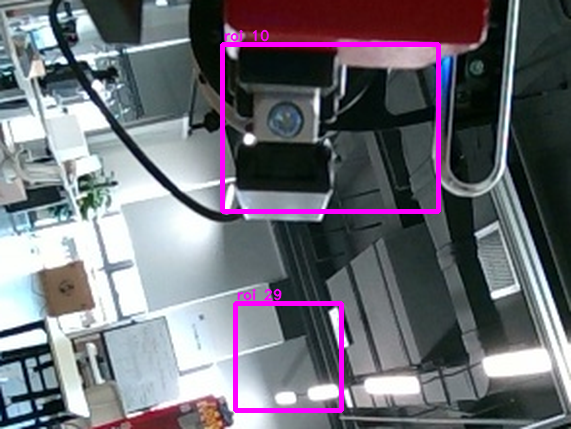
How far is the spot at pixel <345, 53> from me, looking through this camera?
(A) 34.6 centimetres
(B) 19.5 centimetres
B
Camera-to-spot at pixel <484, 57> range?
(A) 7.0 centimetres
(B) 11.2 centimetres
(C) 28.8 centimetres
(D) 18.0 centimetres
C
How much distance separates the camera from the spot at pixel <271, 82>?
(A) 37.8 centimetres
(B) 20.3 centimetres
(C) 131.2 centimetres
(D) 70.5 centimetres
B
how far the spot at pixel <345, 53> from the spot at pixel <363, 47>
0.9 centimetres
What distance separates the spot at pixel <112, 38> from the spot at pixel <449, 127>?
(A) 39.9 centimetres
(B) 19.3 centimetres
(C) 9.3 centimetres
B
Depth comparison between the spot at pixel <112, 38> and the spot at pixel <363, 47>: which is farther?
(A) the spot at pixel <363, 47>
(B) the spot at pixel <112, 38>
A
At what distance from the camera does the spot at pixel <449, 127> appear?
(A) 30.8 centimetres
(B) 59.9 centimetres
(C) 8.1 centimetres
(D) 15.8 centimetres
A
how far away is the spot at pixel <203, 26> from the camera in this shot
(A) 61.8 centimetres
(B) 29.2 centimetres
B
